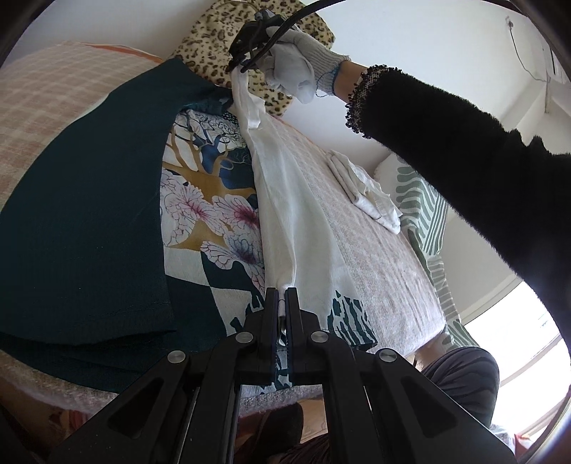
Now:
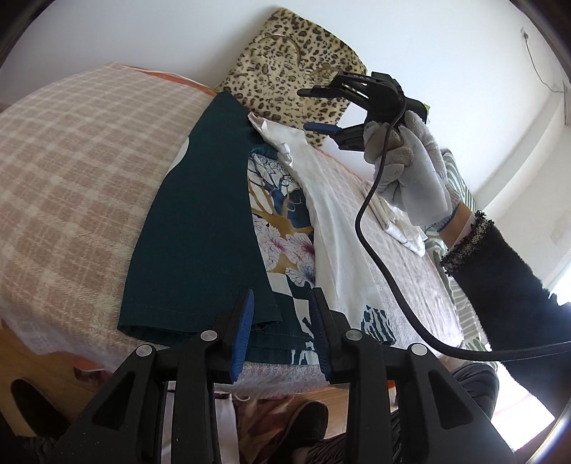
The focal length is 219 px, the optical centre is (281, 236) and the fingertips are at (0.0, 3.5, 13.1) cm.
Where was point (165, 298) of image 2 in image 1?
[8, 290]
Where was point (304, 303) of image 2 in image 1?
[233, 295]
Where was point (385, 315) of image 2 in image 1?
[360, 307]
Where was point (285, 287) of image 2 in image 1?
[196, 271]
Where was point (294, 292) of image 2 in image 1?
[212, 279]
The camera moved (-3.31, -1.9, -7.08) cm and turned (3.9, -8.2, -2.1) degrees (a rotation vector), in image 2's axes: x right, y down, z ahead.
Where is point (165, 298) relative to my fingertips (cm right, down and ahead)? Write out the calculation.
In image 1: (8, 290)
Lens distortion: too large to triangulate
Depth: about 11.3 cm
Right of the camera: about -6.9 cm
Down from the camera: about 3.7 cm
From the fingertips = (right, down, depth) - fingertips = (-6.9, 3.7, 11.3) - (0.0, 3.5, 13.1) = (-6.9, 0.2, -1.8) cm
Would closing now pinch that exact spot? no
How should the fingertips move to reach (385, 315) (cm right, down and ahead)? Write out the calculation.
In image 1: (360, 307)
Lens distortion: too large to triangulate
Depth: about 22.8 cm
Right of the camera: about 12.4 cm
Down from the camera: about 9.5 cm
From the fingertips = (right, down, depth) - fingertips = (12.4, 9.5, 22.8) - (0.0, 3.5, 13.1) = (12.4, 6.0, 9.7) cm
Would closing now pinch that exact spot? no
